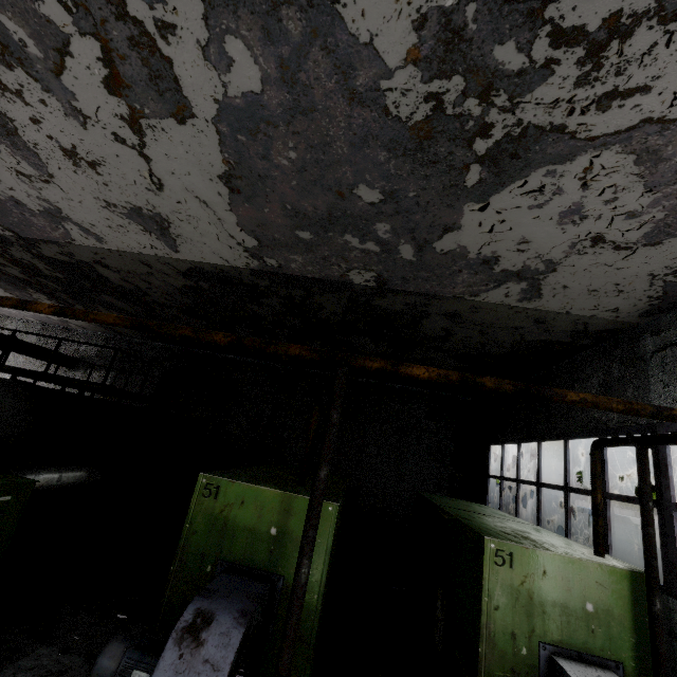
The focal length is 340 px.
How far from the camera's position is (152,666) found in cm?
343

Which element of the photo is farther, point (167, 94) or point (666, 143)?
point (167, 94)

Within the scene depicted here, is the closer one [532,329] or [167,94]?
[167,94]

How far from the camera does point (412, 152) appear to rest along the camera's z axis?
12.3 feet

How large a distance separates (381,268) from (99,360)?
1636 centimetres

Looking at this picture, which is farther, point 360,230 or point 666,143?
point 360,230

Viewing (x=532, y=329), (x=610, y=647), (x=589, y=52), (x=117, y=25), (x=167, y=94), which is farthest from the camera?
(x=532, y=329)

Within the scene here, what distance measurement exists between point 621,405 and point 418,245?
3365mm

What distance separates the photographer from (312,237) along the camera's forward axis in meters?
5.66

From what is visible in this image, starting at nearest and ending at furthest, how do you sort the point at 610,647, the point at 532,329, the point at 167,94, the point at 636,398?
1. the point at 167,94
2. the point at 610,647
3. the point at 636,398
4. the point at 532,329

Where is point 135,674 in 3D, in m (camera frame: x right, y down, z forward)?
(-2.02, 3.36, 3.38)

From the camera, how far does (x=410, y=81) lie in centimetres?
306

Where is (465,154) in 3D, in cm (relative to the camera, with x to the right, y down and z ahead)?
(138, -198, 365)

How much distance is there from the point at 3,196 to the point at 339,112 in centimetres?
688

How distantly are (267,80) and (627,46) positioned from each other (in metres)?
2.98

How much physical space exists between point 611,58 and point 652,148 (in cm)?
110

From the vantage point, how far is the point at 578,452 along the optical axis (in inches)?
760

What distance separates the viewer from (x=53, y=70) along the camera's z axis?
3646mm

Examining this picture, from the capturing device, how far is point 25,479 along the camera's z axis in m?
4.70

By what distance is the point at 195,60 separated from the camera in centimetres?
326

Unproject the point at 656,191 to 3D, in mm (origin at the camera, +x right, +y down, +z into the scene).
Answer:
(3410, -1571, 3631)

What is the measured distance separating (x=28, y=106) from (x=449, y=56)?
4977 millimetres

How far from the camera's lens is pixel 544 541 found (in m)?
5.02
